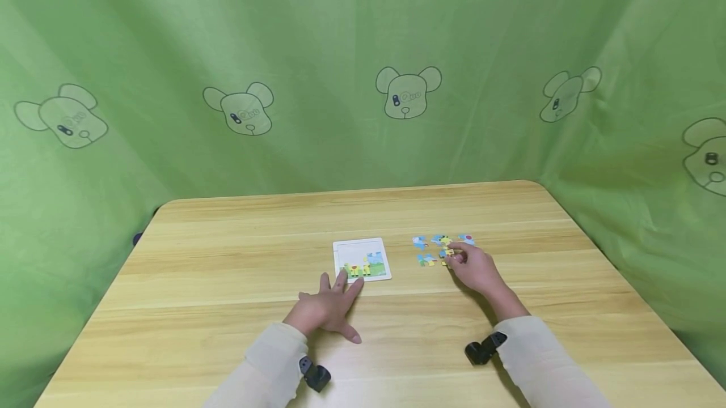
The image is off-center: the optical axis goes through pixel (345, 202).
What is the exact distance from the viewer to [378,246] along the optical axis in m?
0.596

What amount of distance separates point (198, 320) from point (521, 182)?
0.819 metres

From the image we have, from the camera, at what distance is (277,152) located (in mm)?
614

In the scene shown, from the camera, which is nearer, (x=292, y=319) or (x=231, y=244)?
(x=292, y=319)

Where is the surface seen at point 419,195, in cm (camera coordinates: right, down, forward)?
(18.9, -1.9, 70.2)

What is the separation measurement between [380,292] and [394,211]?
0.228 m

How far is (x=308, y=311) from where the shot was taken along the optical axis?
384mm

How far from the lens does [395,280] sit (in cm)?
53.6

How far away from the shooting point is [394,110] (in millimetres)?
559

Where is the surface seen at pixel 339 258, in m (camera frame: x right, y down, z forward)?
(-0.014, 0.133, 0.579)

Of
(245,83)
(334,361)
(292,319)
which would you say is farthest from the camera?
(245,83)

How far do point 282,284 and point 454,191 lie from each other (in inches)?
19.23

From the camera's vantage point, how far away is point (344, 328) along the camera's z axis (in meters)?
0.451

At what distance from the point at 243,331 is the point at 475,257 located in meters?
0.432

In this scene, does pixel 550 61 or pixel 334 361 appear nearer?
pixel 334 361

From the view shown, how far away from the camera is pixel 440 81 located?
518mm

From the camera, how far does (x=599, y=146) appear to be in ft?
1.793

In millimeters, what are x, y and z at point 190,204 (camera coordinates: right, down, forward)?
(-404, 5, 712)

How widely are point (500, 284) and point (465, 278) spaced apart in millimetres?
53

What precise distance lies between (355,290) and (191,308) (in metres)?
0.309

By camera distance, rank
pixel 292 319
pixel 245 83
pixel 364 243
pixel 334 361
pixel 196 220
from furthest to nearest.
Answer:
pixel 196 220 → pixel 364 243 → pixel 245 83 → pixel 334 361 → pixel 292 319

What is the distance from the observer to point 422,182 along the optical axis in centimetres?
73.2

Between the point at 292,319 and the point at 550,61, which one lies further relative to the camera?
the point at 550,61
